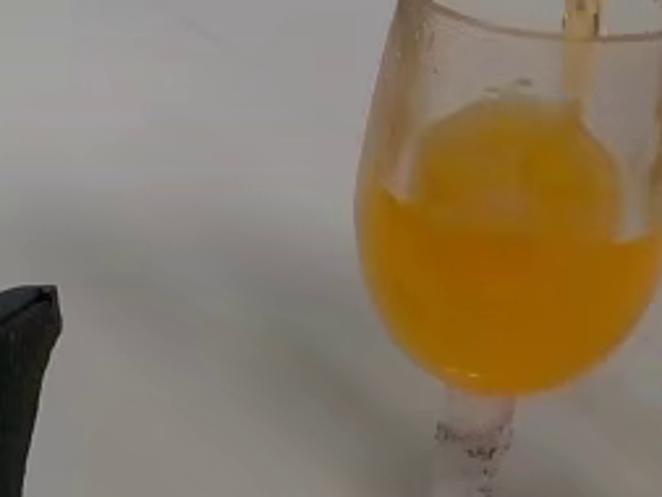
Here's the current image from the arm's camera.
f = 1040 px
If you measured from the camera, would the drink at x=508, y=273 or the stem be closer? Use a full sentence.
Between the drink at x=508, y=273 and the stem, the one more in the foreground is the drink.

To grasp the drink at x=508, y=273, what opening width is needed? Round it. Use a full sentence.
The width across the drink at x=508, y=273 works out to 2 inches.

